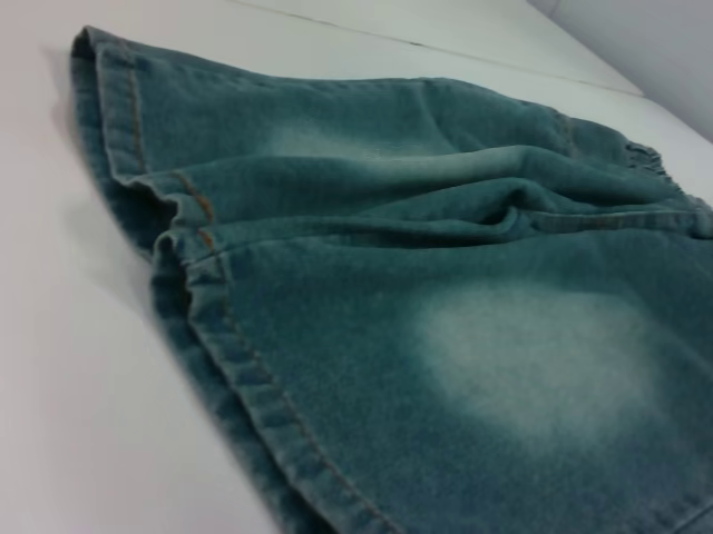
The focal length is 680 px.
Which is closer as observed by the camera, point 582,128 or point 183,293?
point 183,293

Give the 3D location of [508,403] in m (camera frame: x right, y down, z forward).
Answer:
(0.066, 0.055, 0.283)

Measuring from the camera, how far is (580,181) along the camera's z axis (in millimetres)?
454

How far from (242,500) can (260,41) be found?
0.361 m

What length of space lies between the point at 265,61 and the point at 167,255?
24.9 centimetres

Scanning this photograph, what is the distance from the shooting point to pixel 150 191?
25.8 cm

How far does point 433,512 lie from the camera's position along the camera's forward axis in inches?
8.84

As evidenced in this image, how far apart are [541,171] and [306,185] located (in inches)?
7.21

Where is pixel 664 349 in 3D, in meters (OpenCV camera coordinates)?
(0.173, 0.044, 0.376)

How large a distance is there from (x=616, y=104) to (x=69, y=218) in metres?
0.726

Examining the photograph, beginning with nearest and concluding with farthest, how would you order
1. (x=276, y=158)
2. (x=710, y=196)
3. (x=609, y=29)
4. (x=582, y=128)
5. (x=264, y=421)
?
(x=264, y=421)
(x=276, y=158)
(x=582, y=128)
(x=710, y=196)
(x=609, y=29)

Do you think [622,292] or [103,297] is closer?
[103,297]

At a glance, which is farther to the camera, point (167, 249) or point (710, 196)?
point (710, 196)

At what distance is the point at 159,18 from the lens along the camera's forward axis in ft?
1.432

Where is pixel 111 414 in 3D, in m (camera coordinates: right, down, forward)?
(-0.072, 0.044, 0.206)

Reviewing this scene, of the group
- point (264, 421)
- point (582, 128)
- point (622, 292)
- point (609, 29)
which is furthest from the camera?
point (609, 29)

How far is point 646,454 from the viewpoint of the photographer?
299 mm

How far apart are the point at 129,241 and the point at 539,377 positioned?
0.609ft

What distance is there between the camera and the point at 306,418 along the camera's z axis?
0.230 meters

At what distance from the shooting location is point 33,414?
0.196m

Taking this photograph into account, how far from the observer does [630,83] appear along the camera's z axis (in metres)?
0.965

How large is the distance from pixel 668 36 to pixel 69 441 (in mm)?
1022

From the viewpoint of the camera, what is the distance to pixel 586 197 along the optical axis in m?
0.459
